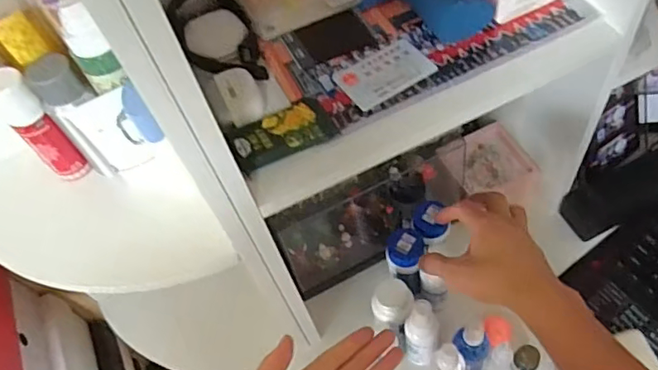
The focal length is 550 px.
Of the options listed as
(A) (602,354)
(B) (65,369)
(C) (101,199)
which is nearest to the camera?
(A) (602,354)

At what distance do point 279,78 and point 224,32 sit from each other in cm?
6.9

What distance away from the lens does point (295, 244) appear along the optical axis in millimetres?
717

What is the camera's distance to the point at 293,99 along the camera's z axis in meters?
0.516

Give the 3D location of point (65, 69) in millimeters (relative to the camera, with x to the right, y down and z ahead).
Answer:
(-210, -93, 475)

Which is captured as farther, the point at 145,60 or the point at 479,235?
the point at 479,235

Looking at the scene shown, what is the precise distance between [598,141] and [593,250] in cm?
15.9

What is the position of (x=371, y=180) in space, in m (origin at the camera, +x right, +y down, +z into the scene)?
(0.061, -0.006, 0.755)

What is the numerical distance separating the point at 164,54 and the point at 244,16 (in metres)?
0.258

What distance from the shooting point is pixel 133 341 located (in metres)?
0.821

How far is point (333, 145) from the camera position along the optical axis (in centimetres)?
47.8

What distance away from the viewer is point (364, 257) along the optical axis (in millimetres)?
760

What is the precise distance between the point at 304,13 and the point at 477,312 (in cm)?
40.6

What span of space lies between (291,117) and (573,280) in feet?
1.566

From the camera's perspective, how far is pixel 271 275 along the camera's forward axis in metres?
0.537

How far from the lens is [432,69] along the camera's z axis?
1.675ft

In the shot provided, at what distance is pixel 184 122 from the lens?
35.4 cm

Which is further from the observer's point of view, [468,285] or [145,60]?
[468,285]

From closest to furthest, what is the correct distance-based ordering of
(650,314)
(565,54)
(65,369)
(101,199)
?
(565,54), (101,199), (650,314), (65,369)

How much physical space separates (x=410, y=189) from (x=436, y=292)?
14.3 centimetres

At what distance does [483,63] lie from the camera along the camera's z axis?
20.03 inches

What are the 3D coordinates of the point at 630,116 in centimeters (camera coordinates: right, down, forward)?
(44.4, -10.1, 77.0)

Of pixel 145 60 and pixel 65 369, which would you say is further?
pixel 65 369
